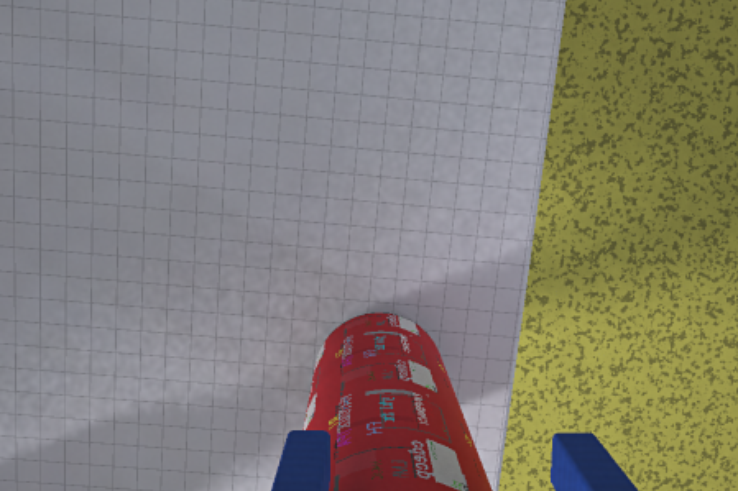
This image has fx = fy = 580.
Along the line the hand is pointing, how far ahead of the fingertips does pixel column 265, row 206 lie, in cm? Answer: ~11.8 cm
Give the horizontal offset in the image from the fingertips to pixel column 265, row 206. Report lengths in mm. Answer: Left: 57 mm
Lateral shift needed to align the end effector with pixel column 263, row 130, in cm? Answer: Left: 5.7 cm
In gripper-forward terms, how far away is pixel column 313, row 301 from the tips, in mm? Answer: ~120 mm
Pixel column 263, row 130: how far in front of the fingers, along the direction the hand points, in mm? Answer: ~118 mm
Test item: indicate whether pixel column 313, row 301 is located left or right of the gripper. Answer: Left
